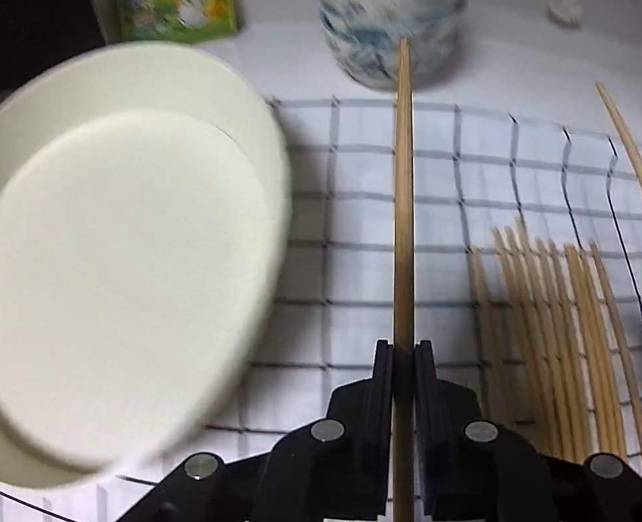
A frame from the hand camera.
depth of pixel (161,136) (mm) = 280
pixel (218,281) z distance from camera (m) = 0.231
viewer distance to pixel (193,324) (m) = 0.220
